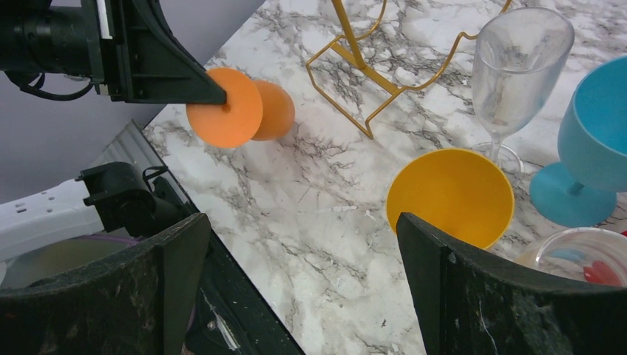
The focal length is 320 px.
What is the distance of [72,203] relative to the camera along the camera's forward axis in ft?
1.273

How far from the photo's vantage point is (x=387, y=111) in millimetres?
463

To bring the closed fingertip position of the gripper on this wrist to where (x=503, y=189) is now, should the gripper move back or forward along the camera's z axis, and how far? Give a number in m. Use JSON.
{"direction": "forward", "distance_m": 0.072}

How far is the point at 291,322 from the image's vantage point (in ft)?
1.313

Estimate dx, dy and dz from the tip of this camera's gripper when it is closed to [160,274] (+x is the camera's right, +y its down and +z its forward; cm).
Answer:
(-4.4, 1.1, -4.7)

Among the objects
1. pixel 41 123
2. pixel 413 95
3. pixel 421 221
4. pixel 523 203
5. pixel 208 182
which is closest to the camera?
pixel 421 221

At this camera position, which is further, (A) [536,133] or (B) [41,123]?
(B) [41,123]

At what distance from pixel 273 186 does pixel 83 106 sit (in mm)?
432

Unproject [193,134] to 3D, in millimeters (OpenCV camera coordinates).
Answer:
(-228, -85, 600)

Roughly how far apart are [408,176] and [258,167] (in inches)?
12.16

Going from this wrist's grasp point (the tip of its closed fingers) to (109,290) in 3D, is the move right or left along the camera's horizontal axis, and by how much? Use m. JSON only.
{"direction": "left", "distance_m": 0.044}

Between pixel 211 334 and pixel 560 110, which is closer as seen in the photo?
pixel 560 110

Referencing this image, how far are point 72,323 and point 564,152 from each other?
311 mm

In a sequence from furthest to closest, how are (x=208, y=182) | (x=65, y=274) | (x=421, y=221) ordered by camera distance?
(x=208, y=182) → (x=421, y=221) → (x=65, y=274)

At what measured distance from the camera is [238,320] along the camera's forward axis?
0.429 meters

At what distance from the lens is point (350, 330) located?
0.372 metres

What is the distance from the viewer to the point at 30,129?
577 millimetres

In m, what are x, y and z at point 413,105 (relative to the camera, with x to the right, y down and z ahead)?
(0.139, -0.104, 0.452)

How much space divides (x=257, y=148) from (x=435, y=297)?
0.454 meters

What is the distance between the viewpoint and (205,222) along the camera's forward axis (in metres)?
0.147

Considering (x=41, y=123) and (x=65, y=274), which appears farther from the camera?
(x=41, y=123)

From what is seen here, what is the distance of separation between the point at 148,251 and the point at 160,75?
234 mm

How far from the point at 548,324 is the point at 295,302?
384 mm

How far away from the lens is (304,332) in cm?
39.1

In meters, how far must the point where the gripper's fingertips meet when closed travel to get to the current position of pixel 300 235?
0.297

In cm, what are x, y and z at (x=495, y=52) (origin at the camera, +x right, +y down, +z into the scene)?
(12.4, -8.7, 21.8)

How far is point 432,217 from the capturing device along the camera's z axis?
0.307 meters
